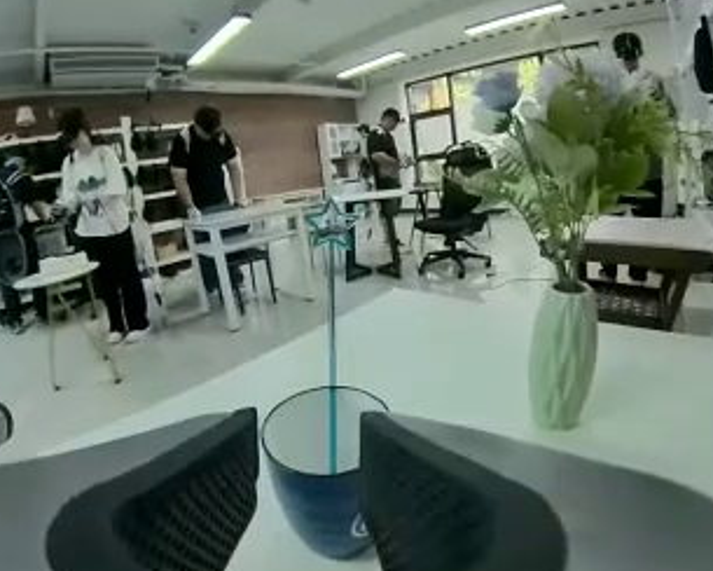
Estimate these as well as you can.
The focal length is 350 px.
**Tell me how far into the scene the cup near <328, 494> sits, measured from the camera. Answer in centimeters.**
The cup near <328, 494> sits about 18.7 cm away.

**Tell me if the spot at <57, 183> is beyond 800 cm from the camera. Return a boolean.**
false

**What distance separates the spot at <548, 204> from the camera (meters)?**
0.282 m or so.

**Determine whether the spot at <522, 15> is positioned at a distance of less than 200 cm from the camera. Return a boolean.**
false

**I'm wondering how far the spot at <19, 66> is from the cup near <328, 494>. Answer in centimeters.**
About 571.6 cm.

